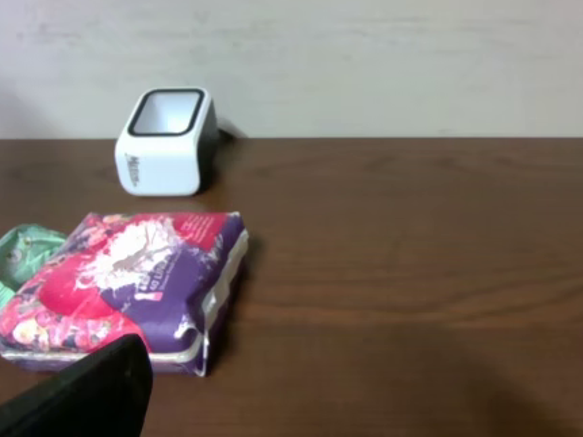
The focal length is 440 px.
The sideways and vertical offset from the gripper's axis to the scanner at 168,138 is 20 centimetres left and 5 centimetres down.
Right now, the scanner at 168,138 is 42 centimetres from the gripper tips.
